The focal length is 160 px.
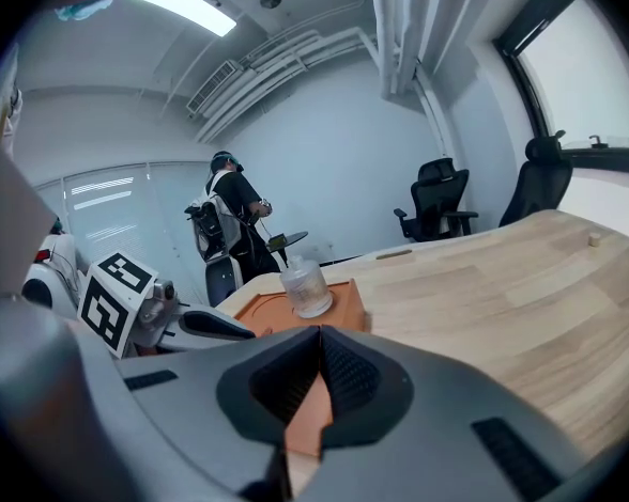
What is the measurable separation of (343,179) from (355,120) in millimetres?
776

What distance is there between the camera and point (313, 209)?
2.233 meters

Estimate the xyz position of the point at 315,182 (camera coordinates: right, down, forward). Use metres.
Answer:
(0.005, -0.935, 2.079)

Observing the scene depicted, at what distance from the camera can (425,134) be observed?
4.551ft

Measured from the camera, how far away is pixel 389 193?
5.919 feet

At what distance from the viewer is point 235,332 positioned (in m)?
0.177

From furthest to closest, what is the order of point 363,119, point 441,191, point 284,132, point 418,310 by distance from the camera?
point 284,132, point 363,119, point 441,191, point 418,310

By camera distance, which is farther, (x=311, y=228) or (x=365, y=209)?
(x=311, y=228)

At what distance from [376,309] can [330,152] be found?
2.087 m

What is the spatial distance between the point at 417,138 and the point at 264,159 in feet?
6.886

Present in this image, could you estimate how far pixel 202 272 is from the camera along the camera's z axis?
1916 mm

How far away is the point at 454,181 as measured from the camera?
2.975 ft

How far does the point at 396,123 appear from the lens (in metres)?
1.461

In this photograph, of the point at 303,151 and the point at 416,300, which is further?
the point at 303,151

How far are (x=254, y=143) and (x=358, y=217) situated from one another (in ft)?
6.447

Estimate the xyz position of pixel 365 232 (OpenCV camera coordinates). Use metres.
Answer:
(0.683, -0.250, 2.099)

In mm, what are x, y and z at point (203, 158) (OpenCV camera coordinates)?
(-1759, -1446, 2056)

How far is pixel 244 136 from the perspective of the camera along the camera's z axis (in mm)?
2155

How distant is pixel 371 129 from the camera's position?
1.589 meters

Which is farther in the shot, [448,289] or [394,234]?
[394,234]

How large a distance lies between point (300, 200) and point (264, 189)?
2.053 feet

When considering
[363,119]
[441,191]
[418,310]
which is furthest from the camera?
[363,119]

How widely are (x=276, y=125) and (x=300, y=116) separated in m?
0.383
